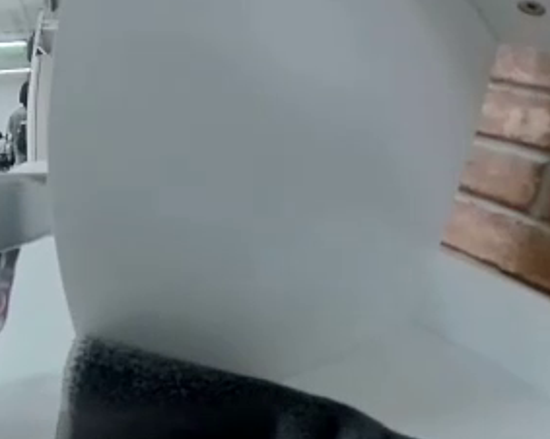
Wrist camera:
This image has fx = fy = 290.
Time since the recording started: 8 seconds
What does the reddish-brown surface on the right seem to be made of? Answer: It seems to be made of bricks, or a print that looks like them.
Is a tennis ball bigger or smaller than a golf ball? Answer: A tennis ball is bigger than a golf ball.
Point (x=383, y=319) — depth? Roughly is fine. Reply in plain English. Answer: Approximately 198 mm.
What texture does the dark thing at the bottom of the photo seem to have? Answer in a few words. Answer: Fuzzy and speckled
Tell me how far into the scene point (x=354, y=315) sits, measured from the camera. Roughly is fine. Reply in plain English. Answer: Somewhere near 179 mm.
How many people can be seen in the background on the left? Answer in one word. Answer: One
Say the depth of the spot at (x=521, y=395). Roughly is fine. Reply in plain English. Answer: Roughly 130 mm.
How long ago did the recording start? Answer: The recording started 8 seconds ago.
